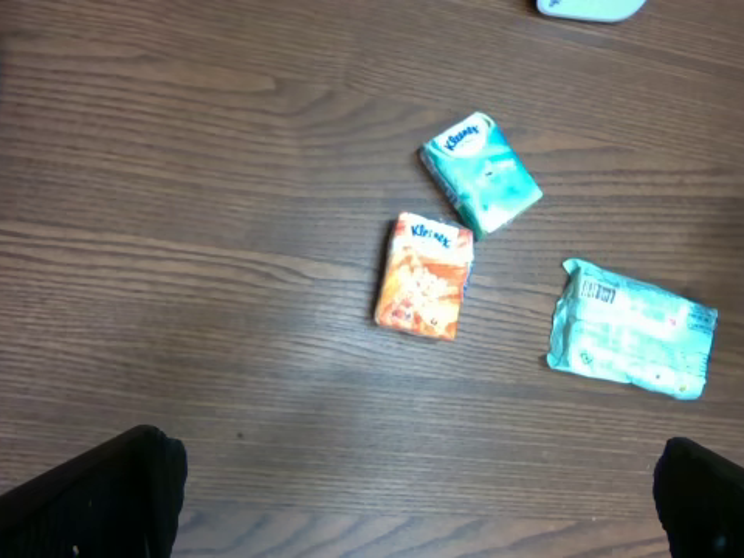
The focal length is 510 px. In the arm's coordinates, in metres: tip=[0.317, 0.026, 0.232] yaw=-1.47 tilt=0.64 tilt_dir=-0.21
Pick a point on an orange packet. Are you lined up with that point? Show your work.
Orange packet: pixel (430, 261)
Where the gripper would land, going straight down: (331, 385)
Gap right in the image ≈ 0.056 m
Gap up in the image ≈ 0.080 m
Image right, in the arm's axes = (cos(yaw), sin(yaw)) = (cos(-1.47), sin(-1.47)) = (0.101, -0.995)
Image up, in the arm's axes = (-sin(yaw), cos(yaw)) = (0.995, 0.101)
Move = gap right × image right + gap up × image up = 0.056 × (0.101, -0.995) + 0.080 × (0.995, 0.101) = (0.085, -0.048) m
Target = tip + move = (0.317, 0.026) + (0.085, -0.048) = (0.402, -0.022) m
Distance to move = √(0.085² + (-0.048)²) = 0.098 m
Lined up (within 0.02 m)? 0.098 ≥ 0.02, so no
